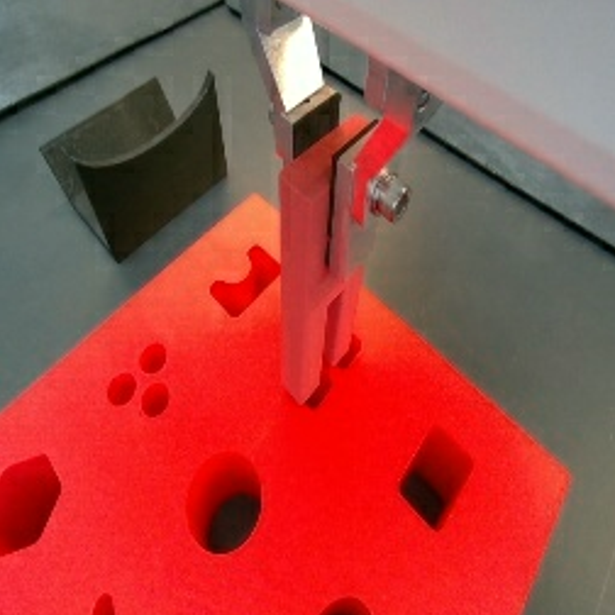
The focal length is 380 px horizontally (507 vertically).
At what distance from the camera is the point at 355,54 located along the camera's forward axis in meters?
0.422

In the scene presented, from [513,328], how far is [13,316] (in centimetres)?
37.8

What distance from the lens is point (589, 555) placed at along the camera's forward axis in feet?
0.701

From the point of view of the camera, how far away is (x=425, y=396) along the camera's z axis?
0.202m

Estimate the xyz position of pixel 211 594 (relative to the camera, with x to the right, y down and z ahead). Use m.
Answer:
(-0.040, 0.090, 0.158)

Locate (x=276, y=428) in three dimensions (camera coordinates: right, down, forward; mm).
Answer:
(-15, 46, 192)

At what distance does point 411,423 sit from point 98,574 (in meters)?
0.152

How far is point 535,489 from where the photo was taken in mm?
180

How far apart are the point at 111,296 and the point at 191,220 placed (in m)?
0.082

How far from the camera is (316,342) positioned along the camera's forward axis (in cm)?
16.7

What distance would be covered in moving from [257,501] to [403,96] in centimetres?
18.3

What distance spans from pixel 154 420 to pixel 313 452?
0.082 meters

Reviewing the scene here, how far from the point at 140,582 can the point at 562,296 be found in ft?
1.039

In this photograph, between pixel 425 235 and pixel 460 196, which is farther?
pixel 460 196

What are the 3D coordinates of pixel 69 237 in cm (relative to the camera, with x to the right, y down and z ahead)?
(-20.5, -4.5, 32.5)

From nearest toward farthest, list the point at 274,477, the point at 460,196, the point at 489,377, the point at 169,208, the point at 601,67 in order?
1. the point at 601,67
2. the point at 274,477
3. the point at 489,377
4. the point at 169,208
5. the point at 460,196

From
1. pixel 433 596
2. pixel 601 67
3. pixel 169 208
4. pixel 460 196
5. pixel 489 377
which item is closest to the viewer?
pixel 601 67

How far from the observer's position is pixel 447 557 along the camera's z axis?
0.165 meters

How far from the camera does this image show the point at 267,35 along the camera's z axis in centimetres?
10.7

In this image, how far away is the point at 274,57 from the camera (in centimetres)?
11.1

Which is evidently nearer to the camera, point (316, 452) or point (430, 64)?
point (430, 64)

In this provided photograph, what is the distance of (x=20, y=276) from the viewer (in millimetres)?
305

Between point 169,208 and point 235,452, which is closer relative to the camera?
point 235,452
